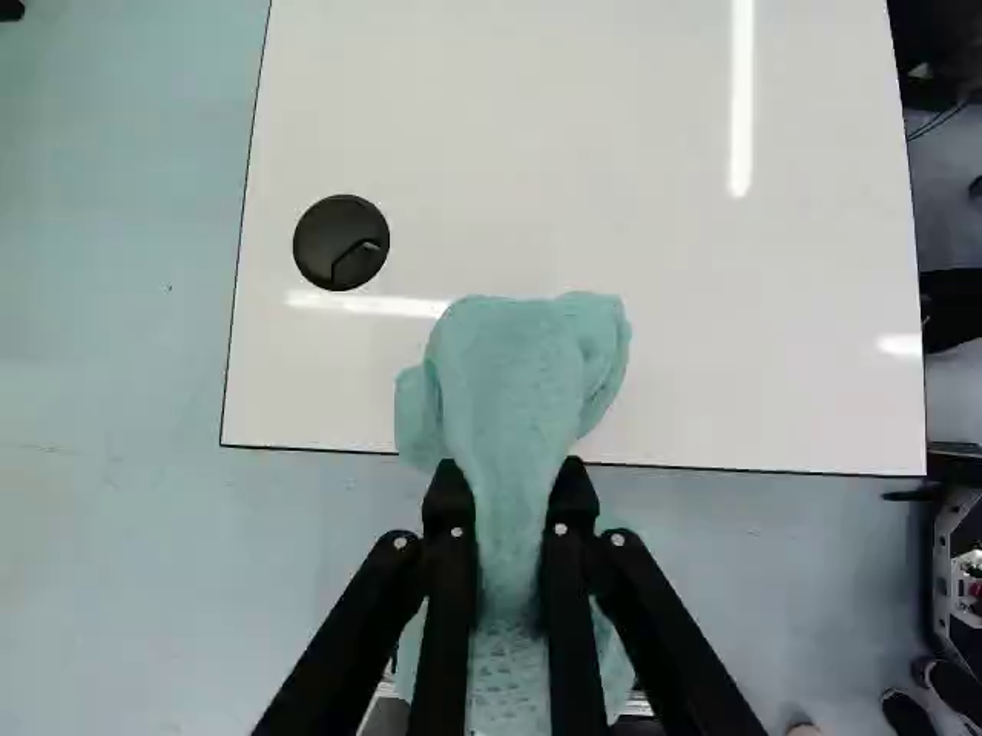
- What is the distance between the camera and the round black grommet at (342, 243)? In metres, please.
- Around 0.330 m.
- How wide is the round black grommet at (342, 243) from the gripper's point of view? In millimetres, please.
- I'd put it at 90 mm.
